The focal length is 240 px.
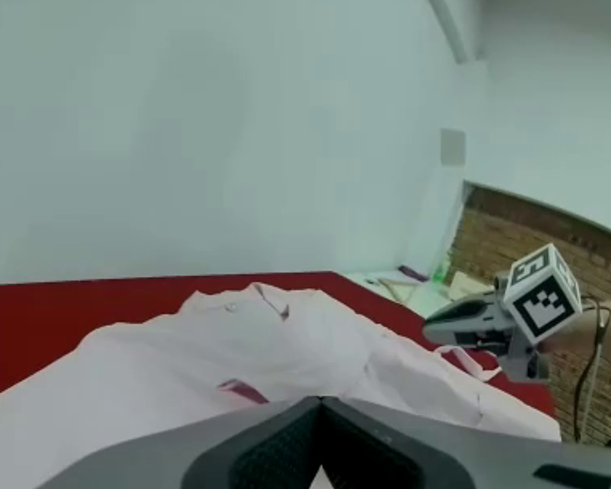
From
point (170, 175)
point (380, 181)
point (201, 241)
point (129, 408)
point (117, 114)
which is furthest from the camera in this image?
point (380, 181)

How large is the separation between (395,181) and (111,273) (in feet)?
3.51

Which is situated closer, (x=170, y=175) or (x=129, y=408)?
(x=129, y=408)

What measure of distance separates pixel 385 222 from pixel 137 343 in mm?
1041

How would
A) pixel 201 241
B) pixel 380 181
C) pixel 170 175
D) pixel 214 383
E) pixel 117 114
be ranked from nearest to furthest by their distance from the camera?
pixel 214 383
pixel 117 114
pixel 170 175
pixel 201 241
pixel 380 181

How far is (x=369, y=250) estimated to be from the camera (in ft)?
3.48

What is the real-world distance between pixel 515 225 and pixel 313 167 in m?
1.36

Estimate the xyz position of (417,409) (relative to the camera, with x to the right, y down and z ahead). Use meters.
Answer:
(0.170, 0.245, 0.291)

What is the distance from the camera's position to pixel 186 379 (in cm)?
23.3

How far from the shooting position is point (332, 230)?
853mm

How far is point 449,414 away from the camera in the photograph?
0.913 ft

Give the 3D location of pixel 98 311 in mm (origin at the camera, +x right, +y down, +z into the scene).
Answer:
(-331, 96, 311)

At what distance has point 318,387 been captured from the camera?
0.28 metres

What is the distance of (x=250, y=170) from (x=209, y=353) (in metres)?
0.43

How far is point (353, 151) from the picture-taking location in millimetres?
809

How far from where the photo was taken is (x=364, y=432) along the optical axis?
0.07 m

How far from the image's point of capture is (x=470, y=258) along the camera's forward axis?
1388 mm

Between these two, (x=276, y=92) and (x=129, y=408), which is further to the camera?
(x=276, y=92)

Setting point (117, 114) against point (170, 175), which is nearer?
point (117, 114)

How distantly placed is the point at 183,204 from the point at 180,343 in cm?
31.2

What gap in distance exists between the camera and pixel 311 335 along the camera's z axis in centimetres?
40.5

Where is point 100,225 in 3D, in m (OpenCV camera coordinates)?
(-0.381, -0.047, 0.383)

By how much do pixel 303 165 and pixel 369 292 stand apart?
44.8 cm
